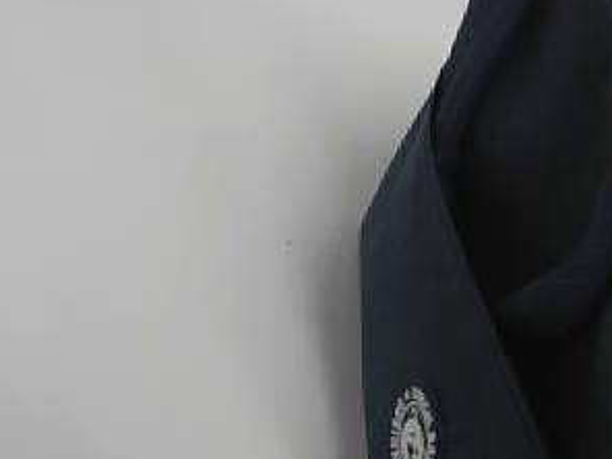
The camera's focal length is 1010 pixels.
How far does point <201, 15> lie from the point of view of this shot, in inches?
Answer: 21.9 inches.
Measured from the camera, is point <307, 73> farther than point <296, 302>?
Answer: Yes.
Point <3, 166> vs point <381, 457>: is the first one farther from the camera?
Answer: Yes.
